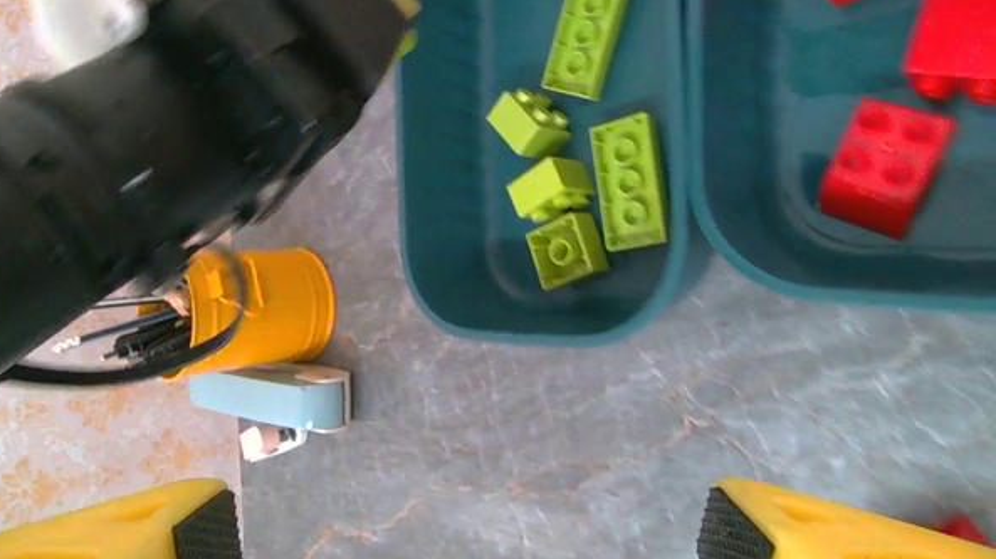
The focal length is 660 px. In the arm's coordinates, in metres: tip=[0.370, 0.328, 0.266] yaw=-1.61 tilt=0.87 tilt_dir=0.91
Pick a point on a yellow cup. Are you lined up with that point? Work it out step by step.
Yellow cup: at (264, 309)
Going straight down, the gripper lands at: (875, 348)
Offset right in the picture ≈ -0.360 m
Offset up in the picture ≈ 0.004 m
Picture right, in the arm's axes = (cos(yaw), sin(yaw)) = (cos(-1.61), sin(-1.61)) = (-0.039, -0.999)
Picture up, in the arm's axes = (-sin(yaw), cos(yaw)) = (0.999, -0.039)
Move = offset right · picture right + offset up · picture up = -0.360 · (-0.039, -0.999) + 0.004 · (0.999, -0.039) = (0.018, 0.359) m
New position = tip + move = (0.370, 0.328) + (0.018, 0.359) = (0.388, 0.687) m
Distance to move = √(0.018² + 0.359²) = 0.359 m
Lined up (within 0.02 m)? 0.359 ≥ 0.02, so no
